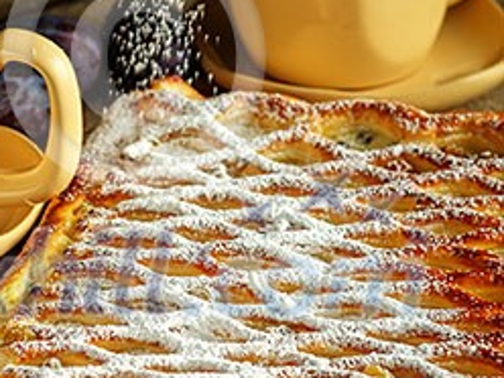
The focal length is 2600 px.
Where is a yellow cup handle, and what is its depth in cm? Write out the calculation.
Pixel: (59, 122)
Endpoints: (23, 200), (35, 33)
Size in pixels = √((35 − 23)² + (200 − 33)²) = 167 px
Actual size ≈ 5.7 cm
Distance from the camera = focal length × actual size ÷ size in pixels = 2600 × 5.7 ÷ 167 = 88.7 cm
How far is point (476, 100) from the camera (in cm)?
101.1
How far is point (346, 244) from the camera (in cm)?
85.8
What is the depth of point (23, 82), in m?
0.958
